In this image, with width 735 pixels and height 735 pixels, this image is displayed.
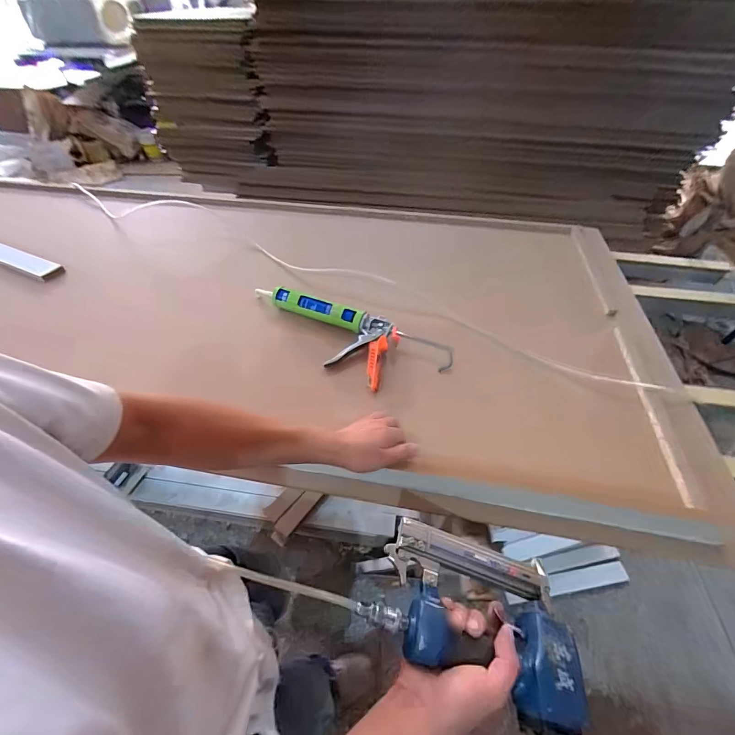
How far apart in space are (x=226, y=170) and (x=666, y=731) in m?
2.951

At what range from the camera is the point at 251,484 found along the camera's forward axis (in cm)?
134.0

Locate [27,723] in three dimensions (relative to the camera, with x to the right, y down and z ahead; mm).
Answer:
(-179, 187, 178)

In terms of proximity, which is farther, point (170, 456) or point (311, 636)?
point (311, 636)

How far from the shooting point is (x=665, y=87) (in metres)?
1.276

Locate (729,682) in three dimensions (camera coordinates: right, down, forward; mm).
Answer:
(1124, 976, 1053)

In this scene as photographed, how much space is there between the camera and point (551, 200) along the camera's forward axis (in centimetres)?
176.3

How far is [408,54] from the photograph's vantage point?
4.828ft

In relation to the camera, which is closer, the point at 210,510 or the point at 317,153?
the point at 210,510

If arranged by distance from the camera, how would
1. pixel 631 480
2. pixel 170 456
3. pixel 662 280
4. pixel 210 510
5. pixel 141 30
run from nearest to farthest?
pixel 170 456, pixel 631 480, pixel 662 280, pixel 210 510, pixel 141 30

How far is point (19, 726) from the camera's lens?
0.174 metres

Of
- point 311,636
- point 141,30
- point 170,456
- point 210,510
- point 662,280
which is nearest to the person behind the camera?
point 170,456

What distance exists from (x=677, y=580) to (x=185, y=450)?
1.703 metres

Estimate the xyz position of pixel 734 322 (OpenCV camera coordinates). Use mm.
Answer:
(1997, -243, 1848)

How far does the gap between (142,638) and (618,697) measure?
1465mm

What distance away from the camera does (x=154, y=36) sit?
1.475 meters

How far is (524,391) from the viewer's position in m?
0.688

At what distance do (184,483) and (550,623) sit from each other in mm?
1345

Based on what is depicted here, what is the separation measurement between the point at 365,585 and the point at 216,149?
7.413 ft

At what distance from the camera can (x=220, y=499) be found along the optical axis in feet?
4.297

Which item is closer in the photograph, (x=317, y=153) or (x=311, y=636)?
(x=311, y=636)

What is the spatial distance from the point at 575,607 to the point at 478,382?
1052mm

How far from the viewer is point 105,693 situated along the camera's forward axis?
233mm
